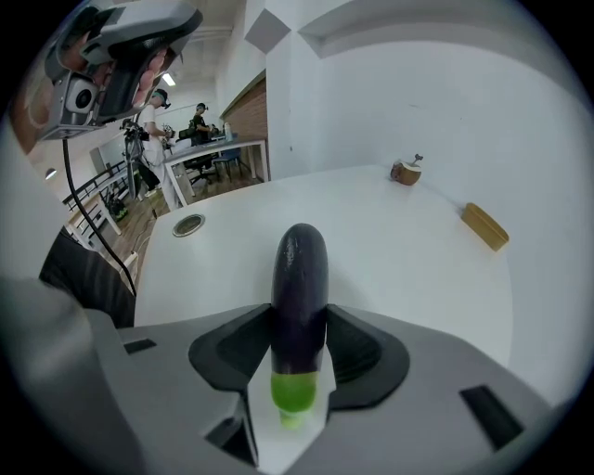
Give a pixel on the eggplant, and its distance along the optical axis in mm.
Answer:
(300, 277), 99 mm

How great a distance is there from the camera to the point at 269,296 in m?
0.14

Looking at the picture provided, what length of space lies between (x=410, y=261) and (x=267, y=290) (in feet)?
0.68

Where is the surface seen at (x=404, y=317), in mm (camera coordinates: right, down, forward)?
(117, 90, 121)

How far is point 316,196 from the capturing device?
30.9 centimetres

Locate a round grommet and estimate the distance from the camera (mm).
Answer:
(188,224), 232 mm

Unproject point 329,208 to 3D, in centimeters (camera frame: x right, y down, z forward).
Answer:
(6.3, -5.7, 27.4)

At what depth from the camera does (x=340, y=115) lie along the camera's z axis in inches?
24.00

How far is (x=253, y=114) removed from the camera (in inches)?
64.87

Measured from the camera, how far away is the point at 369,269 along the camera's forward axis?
0.557 feet

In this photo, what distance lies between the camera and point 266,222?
23.8cm

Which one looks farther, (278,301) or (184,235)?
(184,235)

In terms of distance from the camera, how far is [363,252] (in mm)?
191

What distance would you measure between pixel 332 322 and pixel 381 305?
0.267ft

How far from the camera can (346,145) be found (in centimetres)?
66.7

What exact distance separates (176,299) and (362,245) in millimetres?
264

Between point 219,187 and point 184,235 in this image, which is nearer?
point 184,235

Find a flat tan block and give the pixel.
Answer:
(485, 226)

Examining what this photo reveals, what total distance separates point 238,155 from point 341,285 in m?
3.04

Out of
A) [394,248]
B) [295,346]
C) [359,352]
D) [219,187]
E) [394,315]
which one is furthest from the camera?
[219,187]
